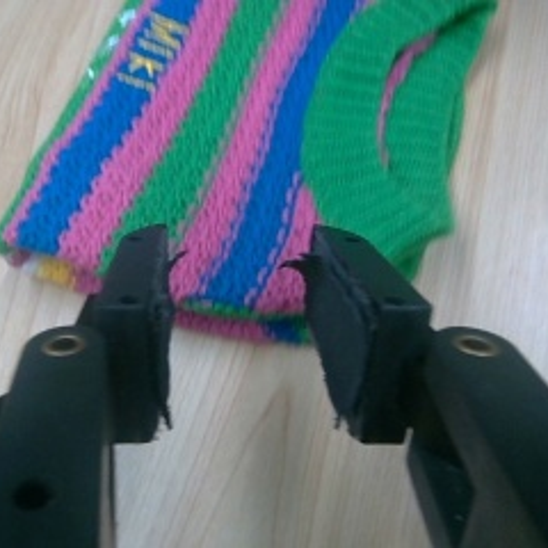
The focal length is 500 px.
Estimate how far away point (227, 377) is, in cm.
14.5
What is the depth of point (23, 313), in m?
0.17
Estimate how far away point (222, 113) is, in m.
0.16
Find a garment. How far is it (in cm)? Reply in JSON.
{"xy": [261, 119], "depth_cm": 16.2}
